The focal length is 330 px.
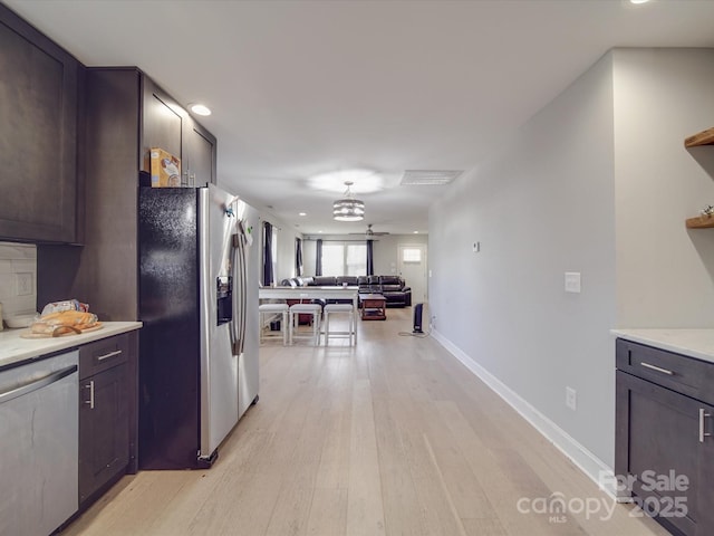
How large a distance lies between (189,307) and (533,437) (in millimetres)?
2503

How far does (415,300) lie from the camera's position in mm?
12281

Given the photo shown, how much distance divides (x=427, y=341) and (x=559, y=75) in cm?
428

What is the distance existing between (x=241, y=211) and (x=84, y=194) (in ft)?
3.02

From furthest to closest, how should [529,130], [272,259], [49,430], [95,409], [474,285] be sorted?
[272,259] > [474,285] > [529,130] > [95,409] > [49,430]

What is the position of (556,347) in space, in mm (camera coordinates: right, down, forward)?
(1383, 554, 2289)

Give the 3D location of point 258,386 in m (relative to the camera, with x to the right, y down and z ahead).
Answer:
(-0.88, 1.06, 2.95)

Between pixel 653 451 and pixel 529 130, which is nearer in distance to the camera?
pixel 653 451

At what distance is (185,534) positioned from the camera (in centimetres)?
151

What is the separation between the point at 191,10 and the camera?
61.7 inches

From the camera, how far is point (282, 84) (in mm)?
2184

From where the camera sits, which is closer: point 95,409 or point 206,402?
point 95,409

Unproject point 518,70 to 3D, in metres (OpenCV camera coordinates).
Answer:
(0.98, -1.20, 2.01)

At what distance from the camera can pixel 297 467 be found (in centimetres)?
202

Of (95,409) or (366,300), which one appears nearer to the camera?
(95,409)

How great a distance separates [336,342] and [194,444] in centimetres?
365

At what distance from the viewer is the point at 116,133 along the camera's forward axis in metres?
2.03

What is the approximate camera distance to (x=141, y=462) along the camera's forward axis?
1.99m

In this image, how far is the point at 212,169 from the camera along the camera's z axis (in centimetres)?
304

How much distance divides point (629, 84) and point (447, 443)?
243 centimetres

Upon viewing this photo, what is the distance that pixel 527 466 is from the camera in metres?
2.01

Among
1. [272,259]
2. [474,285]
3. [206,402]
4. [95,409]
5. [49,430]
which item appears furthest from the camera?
[272,259]

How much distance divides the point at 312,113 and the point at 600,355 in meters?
2.54
